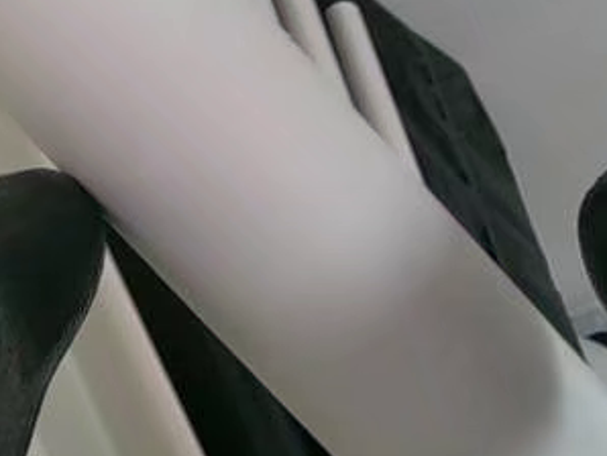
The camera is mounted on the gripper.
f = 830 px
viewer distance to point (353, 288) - 3.6 inches.
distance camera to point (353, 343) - 3.6 inches.
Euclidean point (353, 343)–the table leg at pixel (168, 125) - 1.2 inches.
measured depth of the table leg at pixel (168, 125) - 3.5 inches.
